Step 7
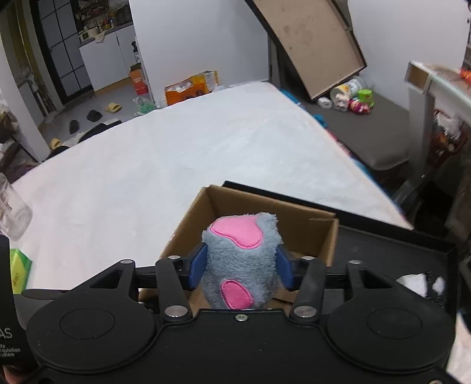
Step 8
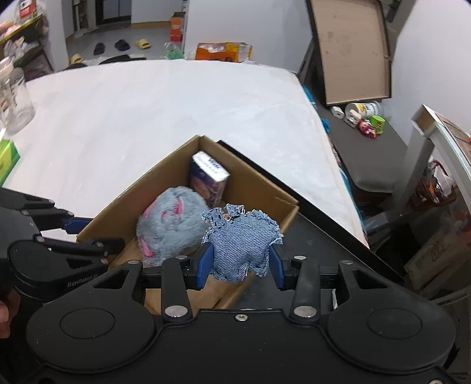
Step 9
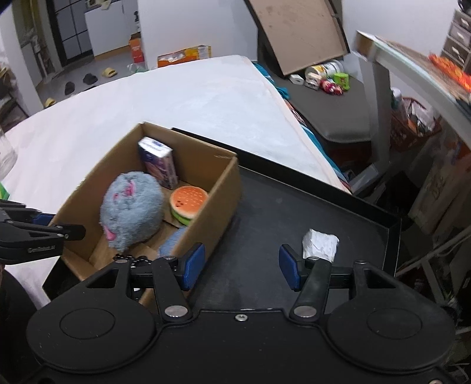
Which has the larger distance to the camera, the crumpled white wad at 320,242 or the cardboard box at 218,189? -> the crumpled white wad
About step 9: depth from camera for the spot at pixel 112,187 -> 23.2 centimeters
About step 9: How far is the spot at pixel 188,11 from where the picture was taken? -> 105.7 centimeters
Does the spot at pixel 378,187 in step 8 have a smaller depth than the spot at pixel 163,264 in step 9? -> no
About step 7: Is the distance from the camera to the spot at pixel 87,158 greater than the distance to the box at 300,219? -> yes
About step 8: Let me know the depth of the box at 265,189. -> 26.1 centimeters
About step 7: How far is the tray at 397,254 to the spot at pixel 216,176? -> 34.2 centimeters
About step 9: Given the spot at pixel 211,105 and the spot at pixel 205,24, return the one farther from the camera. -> the spot at pixel 205,24
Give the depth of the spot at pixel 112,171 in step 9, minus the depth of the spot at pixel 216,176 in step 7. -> -15.2 centimeters
